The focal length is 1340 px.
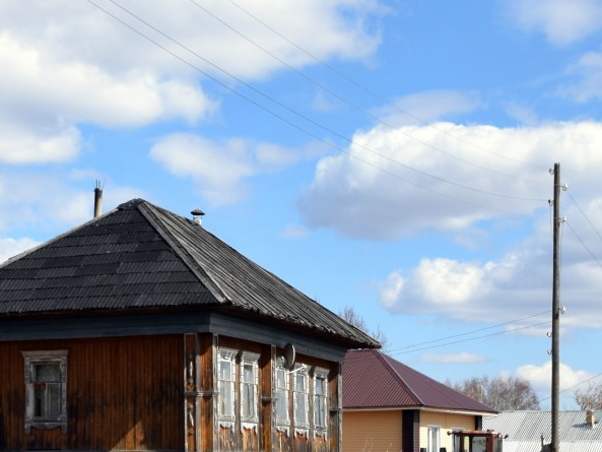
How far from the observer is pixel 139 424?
25133mm

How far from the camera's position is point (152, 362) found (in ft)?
83.0

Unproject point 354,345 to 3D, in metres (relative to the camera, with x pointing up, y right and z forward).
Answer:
(-2.86, 1.25, 32.36)

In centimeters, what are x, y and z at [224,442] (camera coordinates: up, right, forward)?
(-414, -146, 2565)

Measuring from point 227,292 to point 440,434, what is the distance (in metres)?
28.2

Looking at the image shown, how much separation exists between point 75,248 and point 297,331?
5237mm

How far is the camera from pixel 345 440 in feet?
163

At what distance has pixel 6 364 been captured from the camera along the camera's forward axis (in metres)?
26.2

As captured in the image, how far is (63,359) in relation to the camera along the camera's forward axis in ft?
84.6

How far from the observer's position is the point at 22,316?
84.0 feet

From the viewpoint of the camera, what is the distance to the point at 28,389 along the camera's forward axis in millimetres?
25997

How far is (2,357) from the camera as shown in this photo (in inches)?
1032

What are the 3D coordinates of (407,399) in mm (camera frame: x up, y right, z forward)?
(-6153, 3709, 48299)

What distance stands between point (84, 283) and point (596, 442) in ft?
153

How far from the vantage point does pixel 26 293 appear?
26.1 m

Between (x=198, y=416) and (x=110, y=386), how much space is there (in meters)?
1.98

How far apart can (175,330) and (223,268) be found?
3.07m
